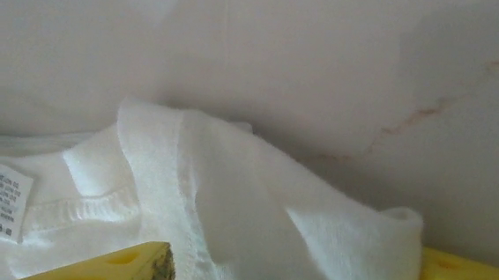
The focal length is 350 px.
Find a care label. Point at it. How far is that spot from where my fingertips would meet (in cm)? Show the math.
Where the fingertips would meet: pixel (285, 259), depth: about 9.4 cm
Care label: pixel (14, 184), depth: about 13.0 cm
Forward = object depth - fingertip depth = 13.0 - 9.4 = 3.6 cm
Right of the fingertips: about -10.2 cm
Down from the fingertips: about -1.5 cm
Total distance = sqrt(forward^2 + right^2 + down^2) = sqrt(3.6^2 + (-10.2)^2 + (-1.5)^2) = 10.9 cm
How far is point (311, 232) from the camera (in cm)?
8.0
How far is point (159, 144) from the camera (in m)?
0.097
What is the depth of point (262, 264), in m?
0.087
